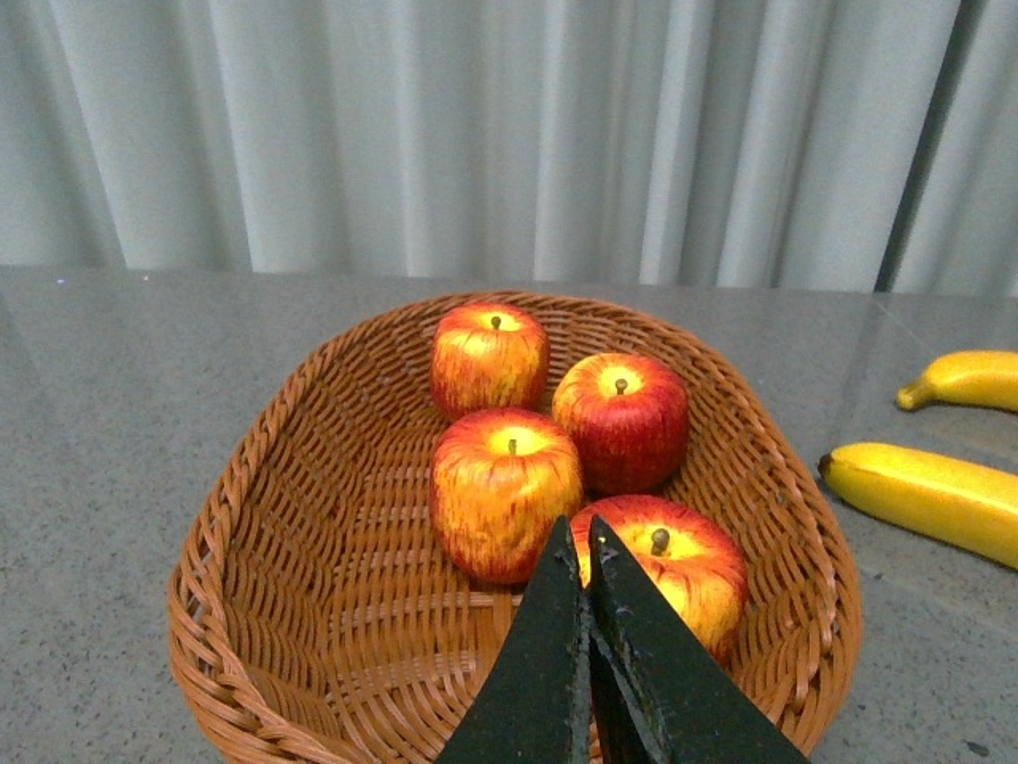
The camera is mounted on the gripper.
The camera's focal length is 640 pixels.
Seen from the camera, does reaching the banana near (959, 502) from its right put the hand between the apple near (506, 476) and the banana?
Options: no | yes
no
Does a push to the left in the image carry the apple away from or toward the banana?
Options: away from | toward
away from
